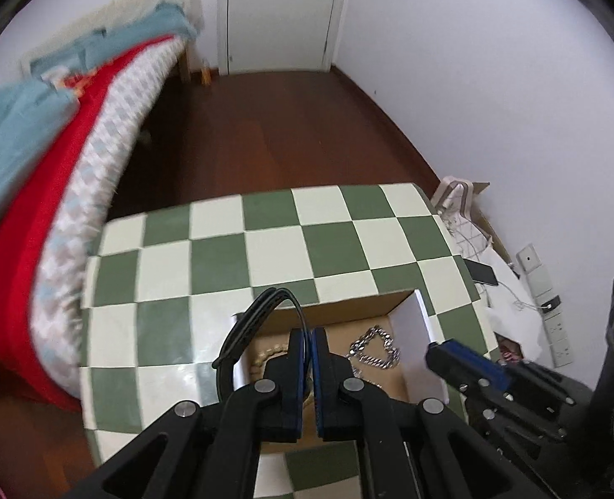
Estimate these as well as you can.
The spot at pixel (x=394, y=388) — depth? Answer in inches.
9.6in
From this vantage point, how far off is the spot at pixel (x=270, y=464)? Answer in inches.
7.4in
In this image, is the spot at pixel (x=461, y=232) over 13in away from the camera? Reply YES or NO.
YES
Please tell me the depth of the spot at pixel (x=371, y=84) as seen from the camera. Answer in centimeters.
139.9cm
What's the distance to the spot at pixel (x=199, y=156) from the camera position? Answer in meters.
1.057m
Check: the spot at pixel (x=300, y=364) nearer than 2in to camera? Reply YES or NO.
NO
